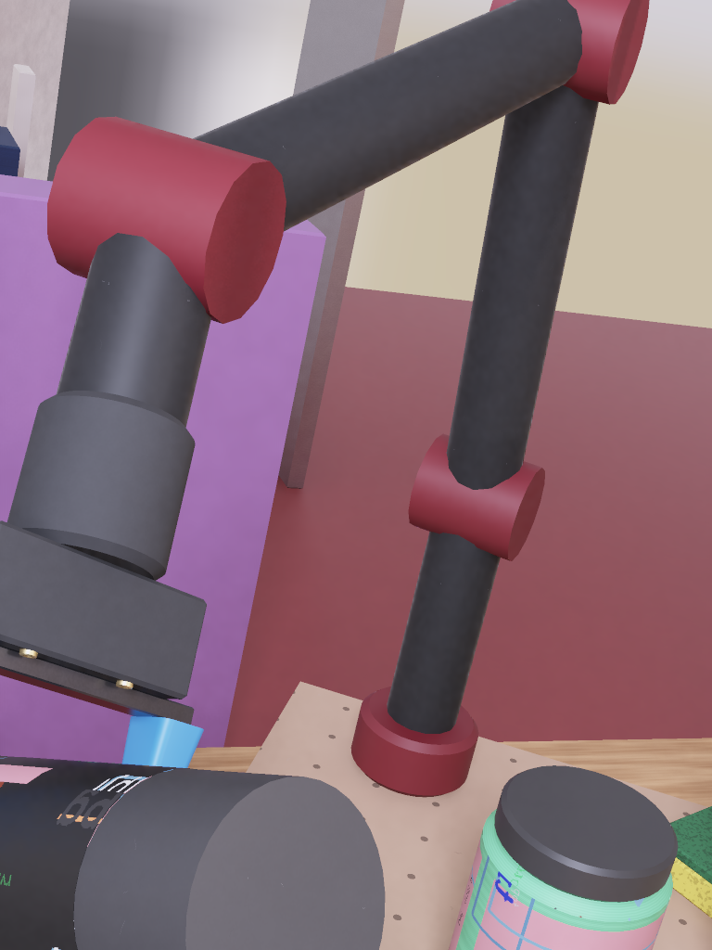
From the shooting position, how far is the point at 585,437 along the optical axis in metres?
4.314

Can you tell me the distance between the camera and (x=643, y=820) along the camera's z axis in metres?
0.578

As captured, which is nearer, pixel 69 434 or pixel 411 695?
pixel 69 434

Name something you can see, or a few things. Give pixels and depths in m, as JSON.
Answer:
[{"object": "jar", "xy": [568, 866], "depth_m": 0.542}]

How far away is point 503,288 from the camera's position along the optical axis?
0.681m

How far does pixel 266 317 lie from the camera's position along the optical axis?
6.296 feet

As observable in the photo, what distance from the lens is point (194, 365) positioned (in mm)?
439

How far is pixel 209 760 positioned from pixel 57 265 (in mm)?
1125

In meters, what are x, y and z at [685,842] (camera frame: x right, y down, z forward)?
(0.178, 0.198, 0.770)

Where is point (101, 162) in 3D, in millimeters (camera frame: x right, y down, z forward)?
(-79, -96, 441)

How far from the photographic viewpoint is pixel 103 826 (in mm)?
327

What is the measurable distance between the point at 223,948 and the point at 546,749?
60.2 cm

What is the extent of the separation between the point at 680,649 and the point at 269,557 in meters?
0.908

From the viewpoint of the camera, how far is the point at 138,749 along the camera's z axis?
43.1 centimetres

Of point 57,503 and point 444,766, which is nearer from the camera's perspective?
point 57,503

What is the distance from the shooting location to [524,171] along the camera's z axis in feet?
2.129

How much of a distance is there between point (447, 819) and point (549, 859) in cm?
24.7

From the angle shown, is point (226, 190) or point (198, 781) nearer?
point (198, 781)
